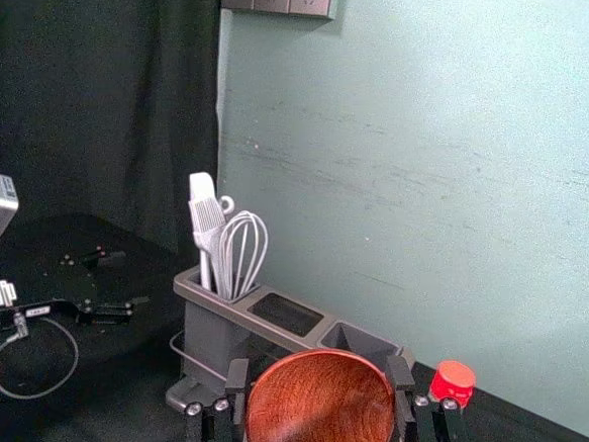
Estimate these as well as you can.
**Question:** How far away does the spoon bowl at (319, 408) sit from the point where this was shot? No need to be exact.
**Answer:** 0.16 meters

**Question:** What's the depth to the point at (206, 4)? No need to be exact.
**Answer:** 0.88 meters

**Question:** Given 0.56 meters, is the point at (329, 72) nearer the camera than that? Return a boolean.
**Answer:** false

**Question:** the depth at the point at (113, 391)? No need to be exact.
**Answer:** 0.45 meters

**Question:** The point at (282, 38): more than 0.57 meters from the lens or not? Return a boolean.
**Answer:** true

**Question:** In this image, is the point at (571, 282) over 0.44 meters away from the camera? Return a boolean.
**Answer:** true

